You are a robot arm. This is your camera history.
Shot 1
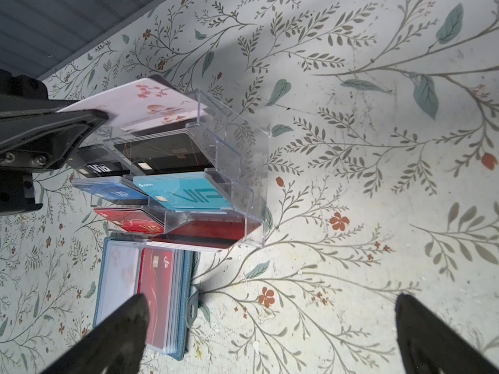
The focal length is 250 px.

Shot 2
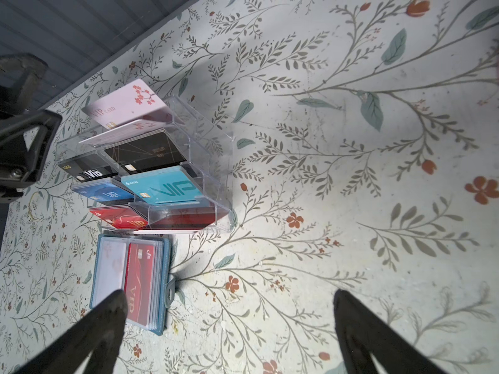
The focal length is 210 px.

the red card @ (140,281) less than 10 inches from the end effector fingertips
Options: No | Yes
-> Yes
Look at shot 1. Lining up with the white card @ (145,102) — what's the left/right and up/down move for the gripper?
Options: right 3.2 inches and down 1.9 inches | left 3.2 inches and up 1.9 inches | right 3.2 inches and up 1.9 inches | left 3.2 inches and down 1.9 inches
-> left 3.2 inches and up 1.9 inches
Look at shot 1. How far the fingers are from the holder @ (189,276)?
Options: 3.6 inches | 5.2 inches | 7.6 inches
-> 7.6 inches
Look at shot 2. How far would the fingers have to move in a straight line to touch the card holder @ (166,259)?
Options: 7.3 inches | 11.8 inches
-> 7.3 inches
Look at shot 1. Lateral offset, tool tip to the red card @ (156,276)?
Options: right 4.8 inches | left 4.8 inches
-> left 4.8 inches
